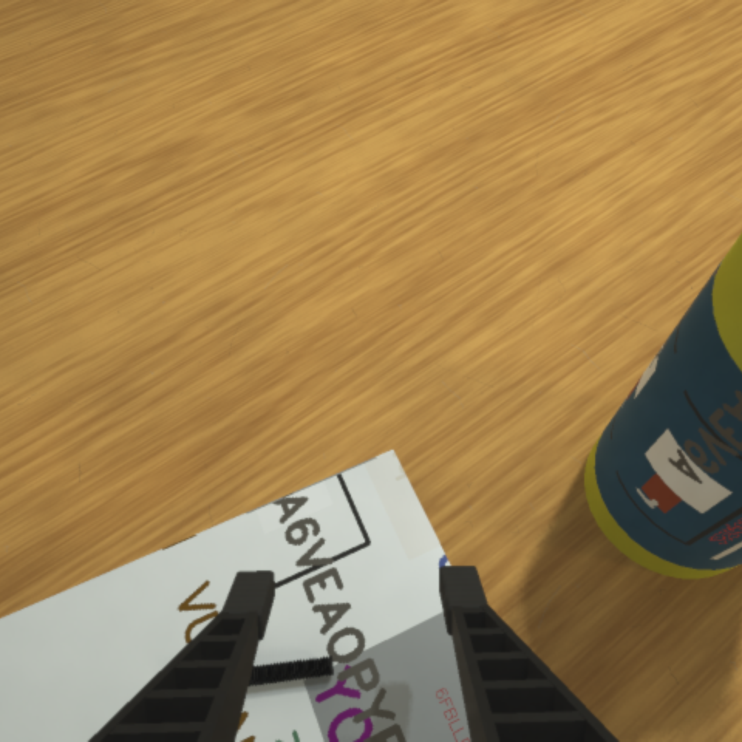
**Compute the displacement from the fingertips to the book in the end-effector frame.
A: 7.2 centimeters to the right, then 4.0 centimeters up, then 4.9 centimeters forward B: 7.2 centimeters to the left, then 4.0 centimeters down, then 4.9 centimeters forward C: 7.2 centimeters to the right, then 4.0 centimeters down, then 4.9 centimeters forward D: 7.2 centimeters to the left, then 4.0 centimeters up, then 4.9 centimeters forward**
B

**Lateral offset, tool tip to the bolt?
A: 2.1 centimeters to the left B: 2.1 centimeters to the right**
A

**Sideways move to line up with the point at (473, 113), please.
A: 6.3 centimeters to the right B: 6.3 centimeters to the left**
A

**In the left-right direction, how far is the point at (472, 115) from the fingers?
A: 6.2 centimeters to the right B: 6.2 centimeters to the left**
A

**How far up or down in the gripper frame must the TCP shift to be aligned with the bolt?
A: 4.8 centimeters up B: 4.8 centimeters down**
B

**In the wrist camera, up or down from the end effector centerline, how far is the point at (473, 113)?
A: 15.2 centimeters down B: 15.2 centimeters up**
B

